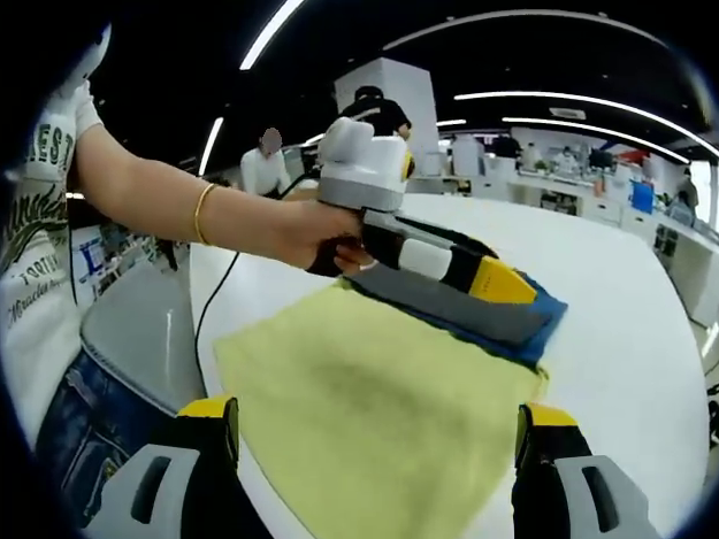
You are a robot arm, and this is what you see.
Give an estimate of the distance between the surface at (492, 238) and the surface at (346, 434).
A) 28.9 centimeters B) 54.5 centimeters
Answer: B
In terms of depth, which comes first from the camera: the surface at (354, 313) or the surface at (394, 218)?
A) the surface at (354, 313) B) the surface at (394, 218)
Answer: B
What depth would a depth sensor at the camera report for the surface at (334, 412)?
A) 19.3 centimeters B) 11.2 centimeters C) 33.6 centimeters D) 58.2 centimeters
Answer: A
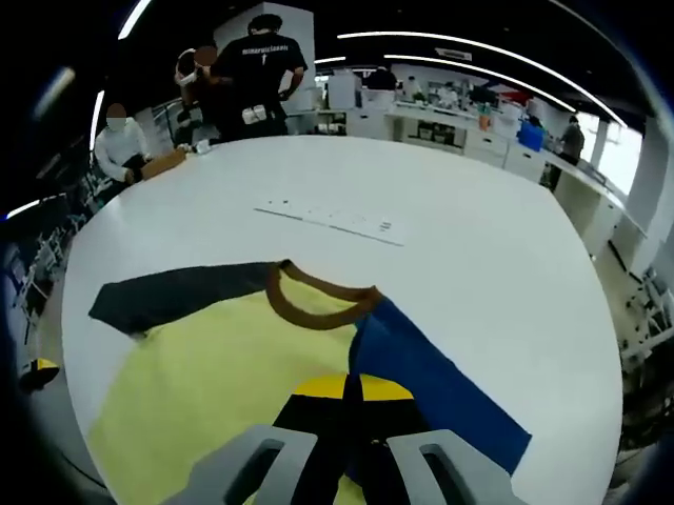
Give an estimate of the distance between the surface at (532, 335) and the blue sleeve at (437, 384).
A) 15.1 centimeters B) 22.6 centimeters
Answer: A
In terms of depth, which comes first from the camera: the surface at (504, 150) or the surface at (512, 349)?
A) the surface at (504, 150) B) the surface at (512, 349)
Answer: B
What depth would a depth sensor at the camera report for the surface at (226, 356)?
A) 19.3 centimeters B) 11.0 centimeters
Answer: A
